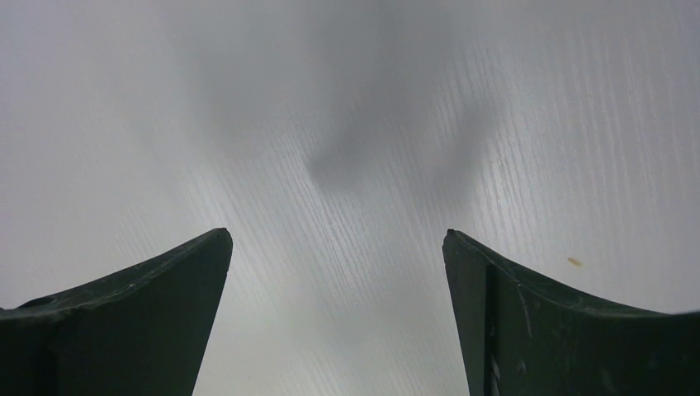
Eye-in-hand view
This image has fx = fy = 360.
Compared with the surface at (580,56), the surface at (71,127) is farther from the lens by 6.6cm.
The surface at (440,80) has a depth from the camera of 16.9cm.
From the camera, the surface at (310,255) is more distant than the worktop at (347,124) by 3.0cm.
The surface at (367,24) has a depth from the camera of 16.8cm.
